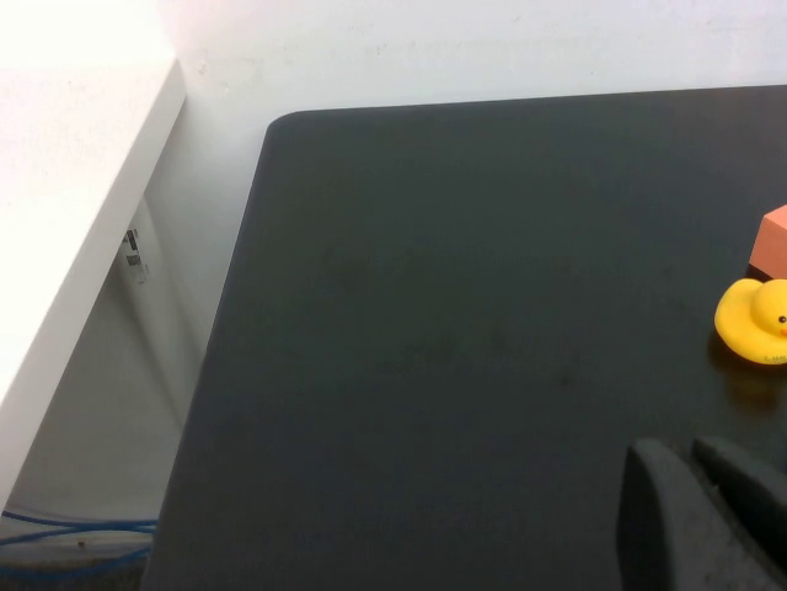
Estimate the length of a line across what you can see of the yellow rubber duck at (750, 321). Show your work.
Real size ≈ 5.0 cm
Edge pixels: (750, 278), (750, 361)
Size in pixels = 361 − 278 = 83 px
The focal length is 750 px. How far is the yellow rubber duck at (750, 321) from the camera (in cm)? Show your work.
Distance from the camera = focal length × real size ÷ size in pixels = 750 × 5.0 ÷ 83 = 45.2 cm
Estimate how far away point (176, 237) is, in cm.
82.7
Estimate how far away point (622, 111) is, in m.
0.691
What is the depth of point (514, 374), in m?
0.447
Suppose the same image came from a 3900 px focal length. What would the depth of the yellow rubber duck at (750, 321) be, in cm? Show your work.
Distance from the camera = focal length × real size ÷ size in pixels = 3900 × 5.0 ÷ 83 = 234.9 cm
